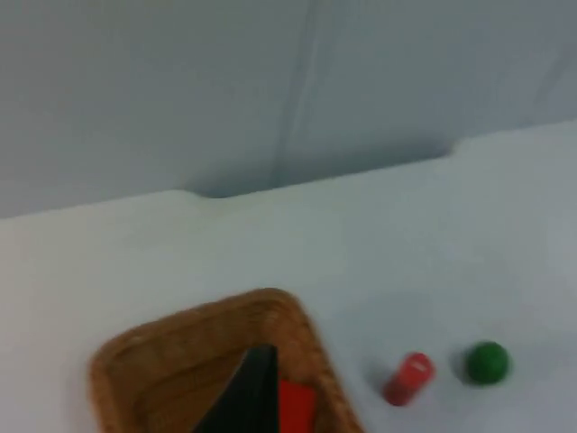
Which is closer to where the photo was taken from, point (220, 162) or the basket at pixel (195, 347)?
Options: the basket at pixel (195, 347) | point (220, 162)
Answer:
the basket at pixel (195, 347)
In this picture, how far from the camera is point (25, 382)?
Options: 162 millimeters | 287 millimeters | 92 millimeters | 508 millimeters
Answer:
508 millimeters
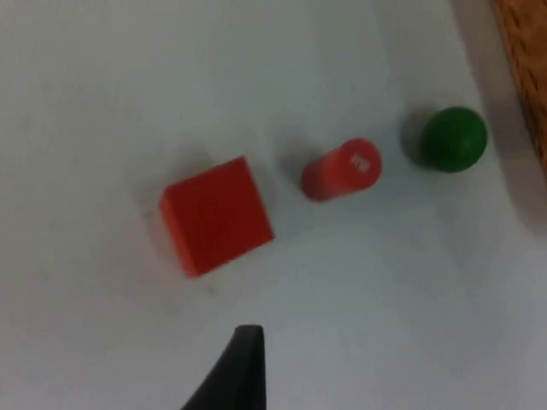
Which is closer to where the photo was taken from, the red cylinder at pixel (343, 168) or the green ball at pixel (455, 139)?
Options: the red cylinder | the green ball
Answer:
the red cylinder
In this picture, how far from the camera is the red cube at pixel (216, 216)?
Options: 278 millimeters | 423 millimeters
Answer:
278 millimeters
